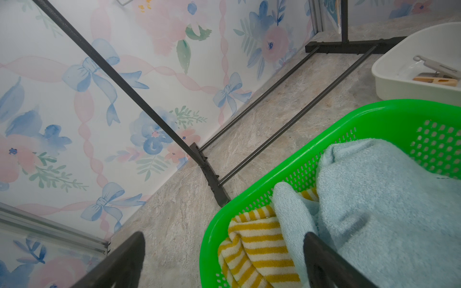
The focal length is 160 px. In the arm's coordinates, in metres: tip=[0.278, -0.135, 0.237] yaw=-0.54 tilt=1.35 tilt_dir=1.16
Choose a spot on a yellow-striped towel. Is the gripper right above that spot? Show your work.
Yellow-striped towel: pixel (255, 260)
Where the gripper would land: below the picture
Gap right in the picture ~ -0.046 m
Gap up in the picture ~ 0.033 m
Picture right, in the arm's axes = (cos(yaw), sin(yaw)) = (cos(-0.54), sin(-0.54)) = (0.858, -0.514)
Picture up, in the arm's axes = (-sin(yaw), cos(yaw)) = (0.514, 0.858)
Move = gap right * picture right + gap up * picture up = -0.046 * (0.858, -0.514) + 0.033 * (0.514, 0.858) = (-0.023, 0.052) m
Target = tip + move = (0.278, -0.135) + (-0.023, 0.052) = (0.255, -0.083) m
Distance to move = sqrt((-0.023)**2 + 0.052**2) = 0.057 m
Lined up (within 0.02 m)? 0.057 >= 0.02, so no
